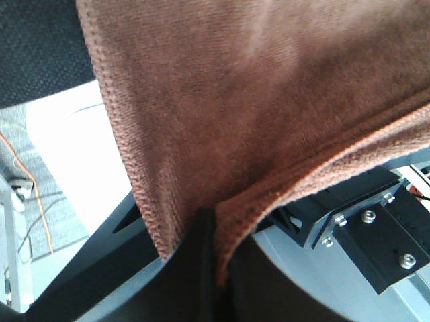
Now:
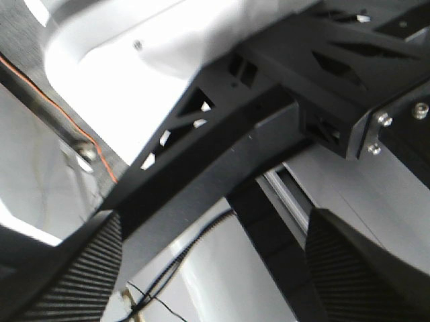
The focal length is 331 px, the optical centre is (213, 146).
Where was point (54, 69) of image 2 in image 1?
[36, 116]
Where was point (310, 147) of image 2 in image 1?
[268, 228]
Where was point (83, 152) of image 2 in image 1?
[19, 190]
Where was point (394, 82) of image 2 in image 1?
[349, 189]
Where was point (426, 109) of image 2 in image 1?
[373, 216]
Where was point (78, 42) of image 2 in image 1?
[70, 97]
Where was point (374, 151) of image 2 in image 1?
[327, 244]
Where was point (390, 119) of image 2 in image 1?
[345, 220]
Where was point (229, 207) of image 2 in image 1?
hidden
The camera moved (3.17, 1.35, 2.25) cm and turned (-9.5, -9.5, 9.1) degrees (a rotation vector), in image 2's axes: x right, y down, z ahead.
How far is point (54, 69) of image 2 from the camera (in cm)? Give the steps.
Same point in image 1: (36, 116)
Lens distortion: small
With the camera's turn undone = (36, 116) rotated by (9.5, 9.5, -9.1) degrees = (92, 87)
Disparity in x = 92 − 54 = 38 px
Pixels from centre = 92 − 213 = -121 px
Depth = (focal length × move right − pixels from centre × move ahead) ÷ disparity = (331 × 3.17 − (-121) × 2.25) ÷ 38 = (1049.27 − (-272.25)) ÷ 38 = 1321.52 ÷ 38 = 34.8 cm
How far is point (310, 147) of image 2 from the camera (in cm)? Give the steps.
Same point in image 1: (268, 228)
Lens distortion: small
With the camera's turn undone = (268, 228) rotated by (9.5, 9.5, -9.1) degrees = (333, 160)
Disparity in x = 333 − 310 = 23 px
Pixels from centre = 333 − 213 = 120 px
Depth = (focal length × move right − pixels from centre × move ahead) ÷ disparity = (331 × 3.17 − 120 × 2.25) ÷ 23 = (1049.27 − 270) ÷ 23 = 779.27 ÷ 23 = 33.9 cm
